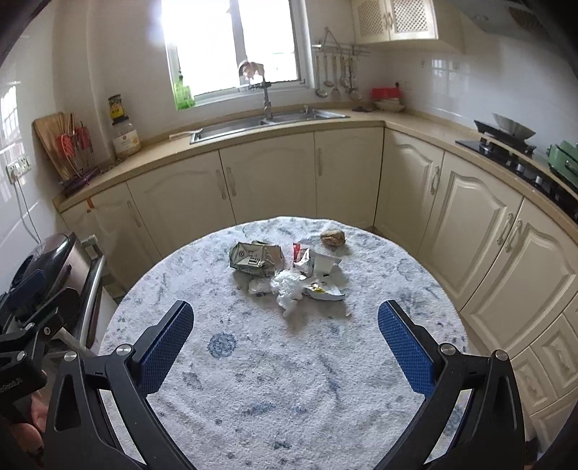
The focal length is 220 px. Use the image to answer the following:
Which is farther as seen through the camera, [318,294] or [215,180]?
[215,180]

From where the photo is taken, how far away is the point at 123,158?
983mm

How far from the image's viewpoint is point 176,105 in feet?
3.502

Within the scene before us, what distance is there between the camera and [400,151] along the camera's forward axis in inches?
38.11

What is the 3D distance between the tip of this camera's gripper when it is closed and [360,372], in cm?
17.3

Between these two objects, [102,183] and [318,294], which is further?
[102,183]

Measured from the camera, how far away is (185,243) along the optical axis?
102.0cm

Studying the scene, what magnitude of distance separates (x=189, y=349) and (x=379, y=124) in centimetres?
120.9

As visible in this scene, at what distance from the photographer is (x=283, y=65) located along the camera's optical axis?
4.085 ft

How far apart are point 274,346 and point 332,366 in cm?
7.7

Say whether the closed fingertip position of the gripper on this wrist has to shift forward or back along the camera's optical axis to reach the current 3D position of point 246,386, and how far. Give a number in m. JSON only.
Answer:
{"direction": "forward", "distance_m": 0.087}

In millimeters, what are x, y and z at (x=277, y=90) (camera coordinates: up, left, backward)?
(962, 39, -1238)

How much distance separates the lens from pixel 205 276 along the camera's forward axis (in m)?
0.363

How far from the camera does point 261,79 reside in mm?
1072

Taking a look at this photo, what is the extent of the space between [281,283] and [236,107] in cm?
129.3

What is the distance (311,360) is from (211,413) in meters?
0.138

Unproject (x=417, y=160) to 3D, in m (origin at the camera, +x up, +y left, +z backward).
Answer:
(0.364, -0.635, -0.876)

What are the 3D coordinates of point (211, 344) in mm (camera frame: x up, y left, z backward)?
(-143, 97, -263)

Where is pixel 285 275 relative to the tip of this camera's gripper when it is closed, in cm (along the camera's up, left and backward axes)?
(-1.6, -0.2, -17.6)

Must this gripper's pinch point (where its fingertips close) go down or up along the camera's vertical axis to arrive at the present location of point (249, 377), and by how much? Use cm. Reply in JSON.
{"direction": "down", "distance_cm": 13.0}

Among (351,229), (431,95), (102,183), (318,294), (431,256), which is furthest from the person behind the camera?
(431,95)

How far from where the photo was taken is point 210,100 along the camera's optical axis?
1165 millimetres

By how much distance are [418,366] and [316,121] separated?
1.041 m

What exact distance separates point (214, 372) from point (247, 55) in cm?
166.7

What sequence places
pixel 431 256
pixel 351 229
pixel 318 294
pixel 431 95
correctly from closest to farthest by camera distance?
pixel 318 294 → pixel 351 229 → pixel 431 256 → pixel 431 95

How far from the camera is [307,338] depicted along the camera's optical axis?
10.29 inches

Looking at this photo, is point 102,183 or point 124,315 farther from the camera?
point 102,183
